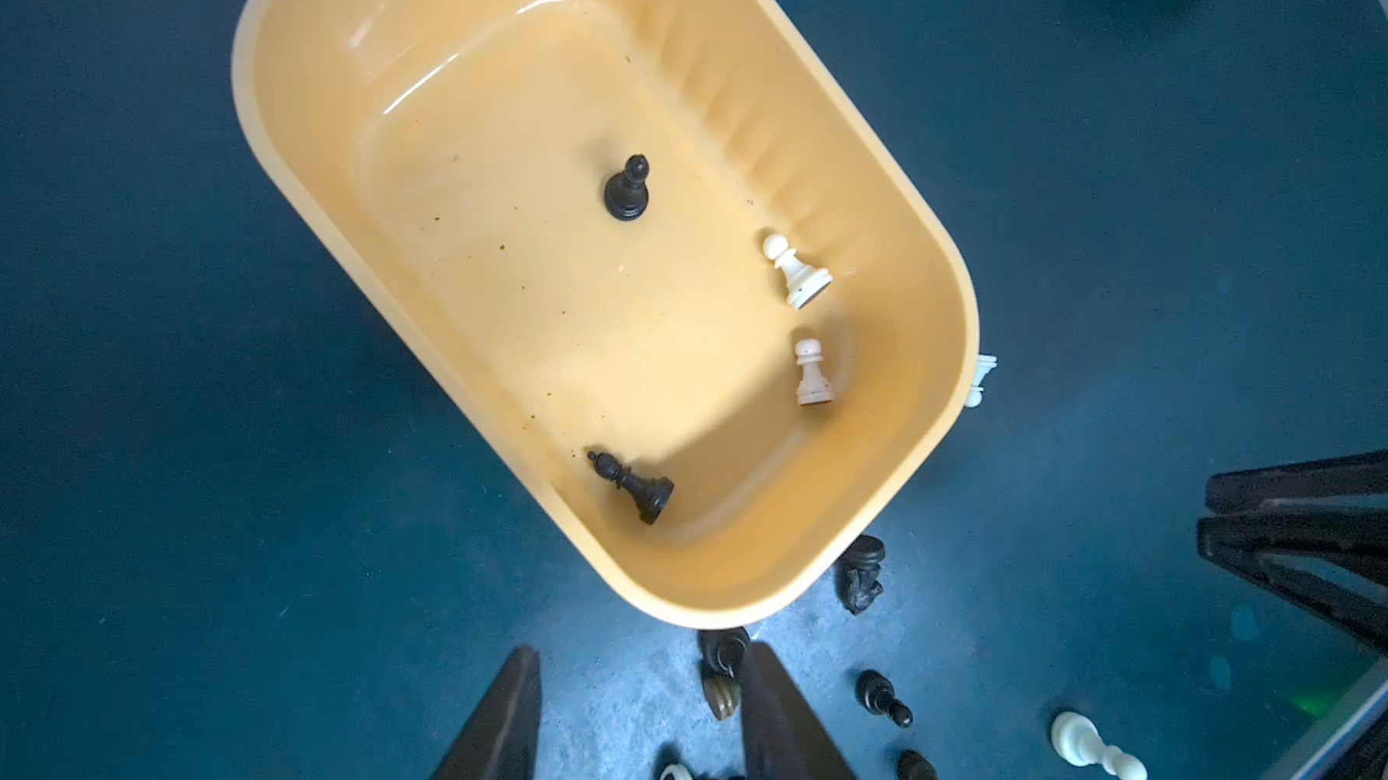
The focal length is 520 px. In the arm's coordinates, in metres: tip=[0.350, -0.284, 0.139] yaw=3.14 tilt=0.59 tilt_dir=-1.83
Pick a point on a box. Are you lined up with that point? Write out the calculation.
Box: pixel (514, 278)
Where the gripper would land: (604, 592)
Error right in the image: about -0.031 m
Error up in the image: about 0.105 m
Image right, in the arm's axes = (cos(yaw), sin(yaw)) = (cos(3.14), sin(3.14)) = (-1.000, 0.002)
Image up, in the arm's axes = (-sin(yaw), cos(yaw)) = (-0.002, -1.000)
Move = error right * image right + error up * image up = -0.031 * (-1.000, 0.002) + 0.105 * (-0.002, -1.000) = (0.031, -0.105) m
Target = tip + move = (0.350, -0.284) + (0.031, -0.105) = (0.381, -0.389) m
Distance to move = sqrt(0.031^2 + (-0.105)^2) = 0.109 m
Lined up (within 0.02 m)? 0.109 >= 0.02, so no
